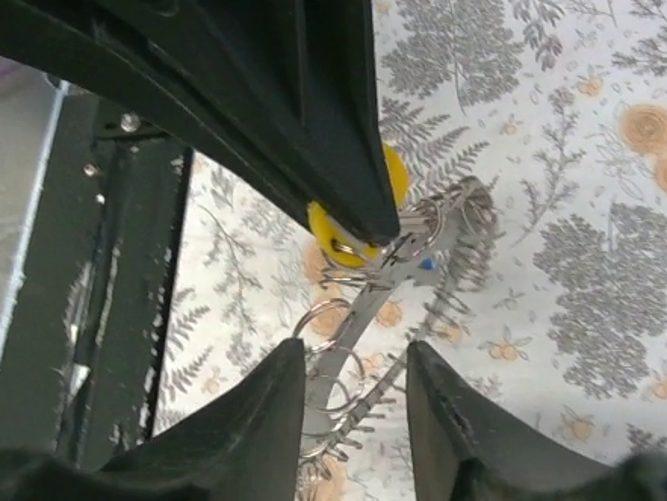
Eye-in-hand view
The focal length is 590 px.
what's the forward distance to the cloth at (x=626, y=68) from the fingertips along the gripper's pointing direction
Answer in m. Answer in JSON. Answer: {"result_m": 0.310}
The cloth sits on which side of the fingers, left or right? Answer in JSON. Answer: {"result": "right"}
